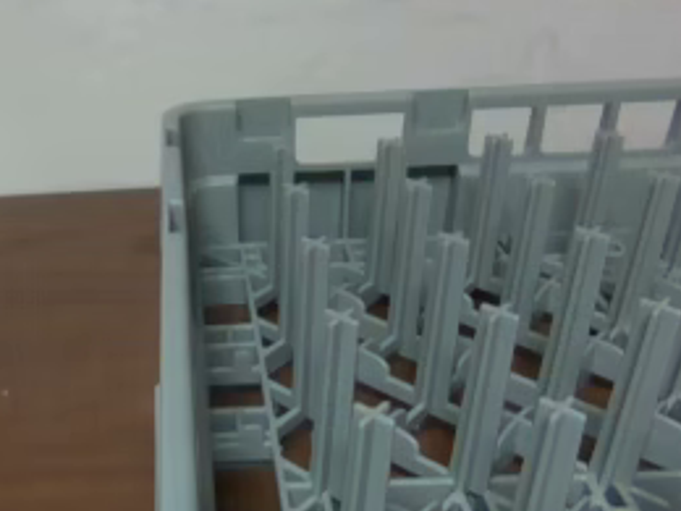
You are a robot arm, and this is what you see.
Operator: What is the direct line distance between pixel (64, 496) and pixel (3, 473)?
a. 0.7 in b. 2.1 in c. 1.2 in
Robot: c.
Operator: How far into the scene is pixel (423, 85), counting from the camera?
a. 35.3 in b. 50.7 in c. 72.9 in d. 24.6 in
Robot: d.
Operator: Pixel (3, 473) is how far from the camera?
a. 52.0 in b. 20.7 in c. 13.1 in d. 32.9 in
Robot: c.
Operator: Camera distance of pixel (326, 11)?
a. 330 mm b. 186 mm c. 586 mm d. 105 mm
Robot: c.
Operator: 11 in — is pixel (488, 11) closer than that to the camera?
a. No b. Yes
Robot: a.
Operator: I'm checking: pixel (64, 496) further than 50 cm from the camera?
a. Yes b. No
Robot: b.
